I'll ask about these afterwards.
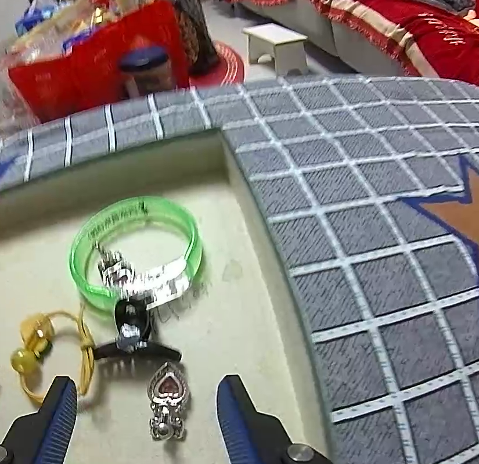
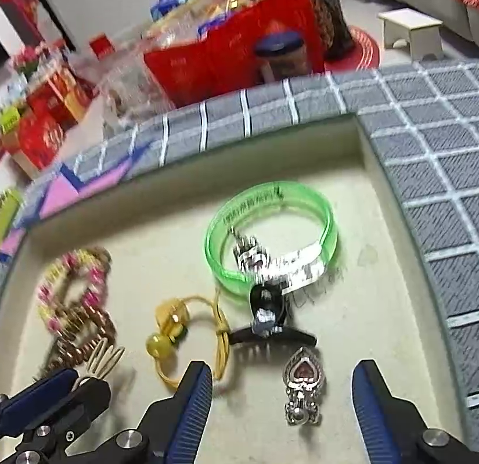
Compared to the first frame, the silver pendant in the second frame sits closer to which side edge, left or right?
right
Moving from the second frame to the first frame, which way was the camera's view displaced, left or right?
right
